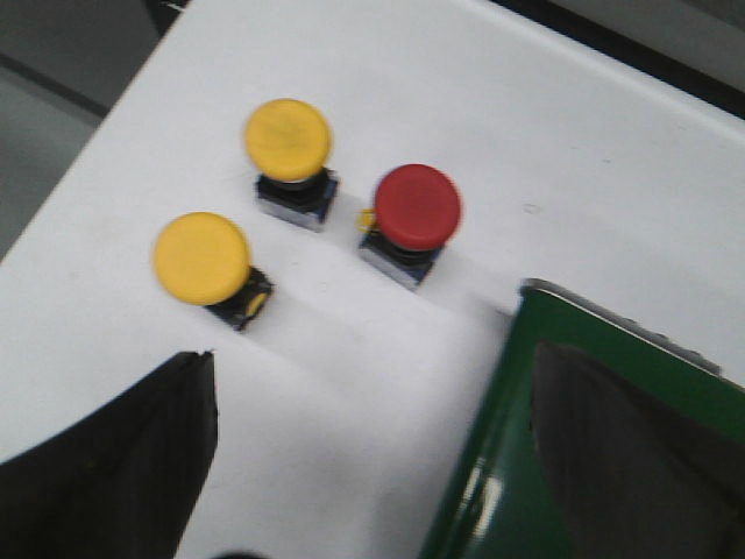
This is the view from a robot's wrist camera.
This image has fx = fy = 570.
From the camera's view, would pushing the red button near (x=417, y=200) on its left side make it slide toward the yellow button near (x=200, y=255)?
Answer: no
Assuming the lens faces north, is the yellow button near (x=200, y=255) east or west of the red button near (x=417, y=200)?
Answer: west
